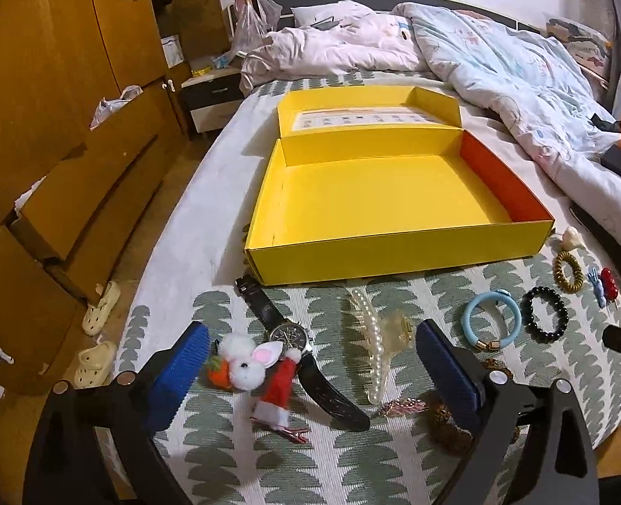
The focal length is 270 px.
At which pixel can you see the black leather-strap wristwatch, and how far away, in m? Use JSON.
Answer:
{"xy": [293, 339], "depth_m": 0.235}

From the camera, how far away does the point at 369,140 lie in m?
0.404

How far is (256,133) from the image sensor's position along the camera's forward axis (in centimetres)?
52.8

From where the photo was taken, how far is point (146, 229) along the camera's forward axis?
3.457 ft

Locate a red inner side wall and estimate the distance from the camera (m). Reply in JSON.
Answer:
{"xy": [502, 179], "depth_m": 0.291}

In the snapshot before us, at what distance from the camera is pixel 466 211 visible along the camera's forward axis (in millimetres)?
300

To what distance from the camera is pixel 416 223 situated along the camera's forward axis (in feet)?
0.980

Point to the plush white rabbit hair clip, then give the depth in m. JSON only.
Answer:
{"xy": [258, 366], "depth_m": 0.198}

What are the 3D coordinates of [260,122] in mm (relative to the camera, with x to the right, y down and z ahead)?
(-118, -305, 570)

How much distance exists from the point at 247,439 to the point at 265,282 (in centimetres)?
15.4

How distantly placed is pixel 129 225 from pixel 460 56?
1.478m

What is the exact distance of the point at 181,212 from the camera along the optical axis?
401mm

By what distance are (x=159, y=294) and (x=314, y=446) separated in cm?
25.2

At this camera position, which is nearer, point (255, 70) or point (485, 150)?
point (485, 150)

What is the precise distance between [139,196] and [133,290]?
40.6cm

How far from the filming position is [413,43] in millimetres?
797

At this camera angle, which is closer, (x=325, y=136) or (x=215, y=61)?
(x=325, y=136)

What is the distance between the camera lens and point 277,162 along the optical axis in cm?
38.0

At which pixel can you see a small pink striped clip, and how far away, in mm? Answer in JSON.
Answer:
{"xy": [401, 407], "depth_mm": 180}

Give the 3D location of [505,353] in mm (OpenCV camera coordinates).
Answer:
(187, 97, 192)

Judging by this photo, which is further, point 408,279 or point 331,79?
point 331,79
